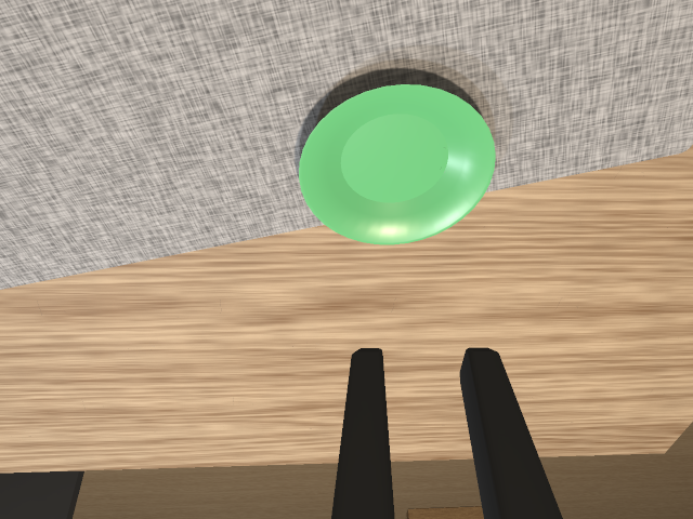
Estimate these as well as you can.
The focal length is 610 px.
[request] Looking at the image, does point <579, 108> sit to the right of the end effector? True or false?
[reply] True
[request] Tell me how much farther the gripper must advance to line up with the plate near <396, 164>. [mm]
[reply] ~350mm
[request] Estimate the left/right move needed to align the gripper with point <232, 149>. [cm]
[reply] Left by 10.2cm
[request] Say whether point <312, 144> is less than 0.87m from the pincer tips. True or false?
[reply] True
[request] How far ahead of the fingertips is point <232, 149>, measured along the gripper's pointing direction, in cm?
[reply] ~34.9cm
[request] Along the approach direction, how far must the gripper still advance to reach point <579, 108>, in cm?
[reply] ~36.1cm
